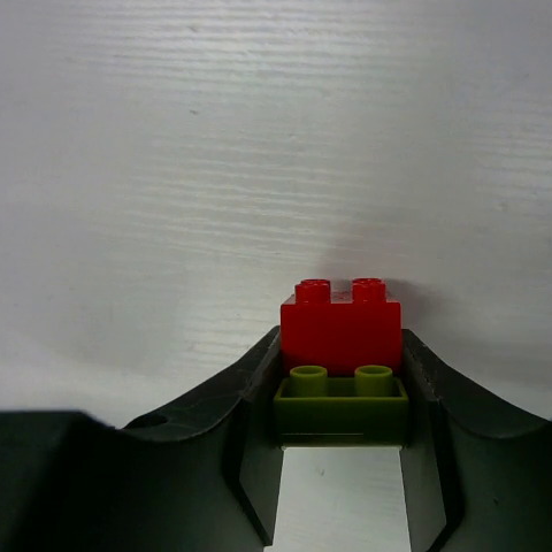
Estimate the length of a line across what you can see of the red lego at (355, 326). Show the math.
Physical size ≈ 3.2 cm
Endpoints: (280, 328), (400, 326)
Size in the image = √((400 - 280)² + (328 - 326)²) = 120 px
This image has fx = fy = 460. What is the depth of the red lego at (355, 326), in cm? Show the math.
Distance = focal length × physical size / size in the image = 460 × 3.2 / 120 = 12.3 cm
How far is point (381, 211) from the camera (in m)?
0.148
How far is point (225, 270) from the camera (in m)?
0.164
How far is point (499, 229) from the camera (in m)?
0.142
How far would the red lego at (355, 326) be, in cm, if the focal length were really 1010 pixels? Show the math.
Distance = focal length × physical size / size in the image = 1010 × 3.2 / 120 = 26.9 cm
